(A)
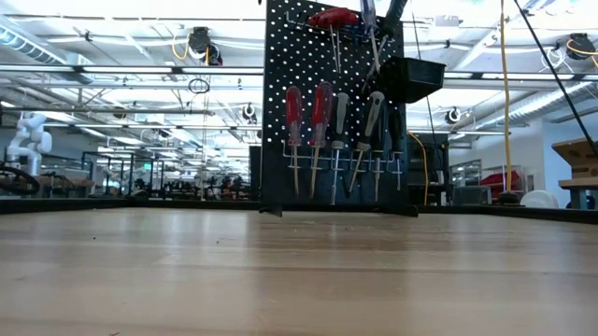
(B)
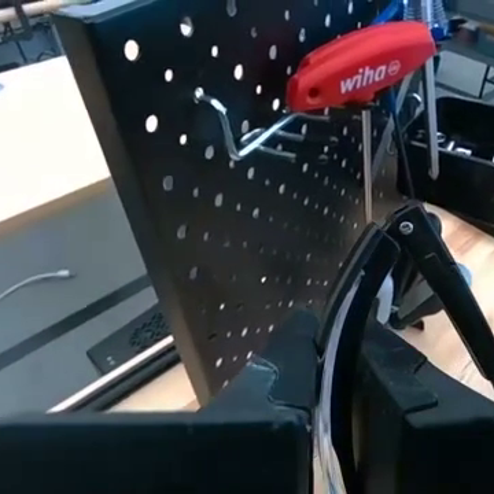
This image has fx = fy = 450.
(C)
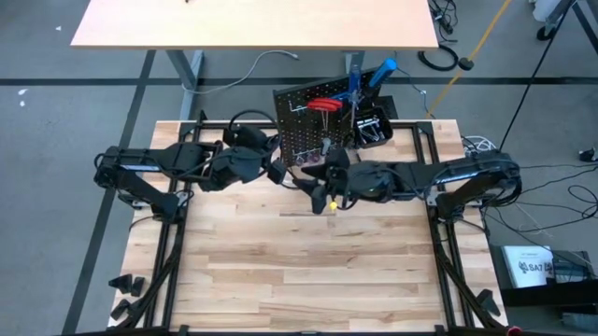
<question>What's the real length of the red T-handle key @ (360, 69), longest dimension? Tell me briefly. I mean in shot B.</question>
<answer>About 79 mm, I think.</answer>
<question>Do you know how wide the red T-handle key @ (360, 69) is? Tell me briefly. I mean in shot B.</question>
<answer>roughly 33 mm</answer>
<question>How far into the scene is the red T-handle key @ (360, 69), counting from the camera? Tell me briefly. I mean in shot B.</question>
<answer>The red T-handle key @ (360, 69) sits about 203 mm away.</answer>
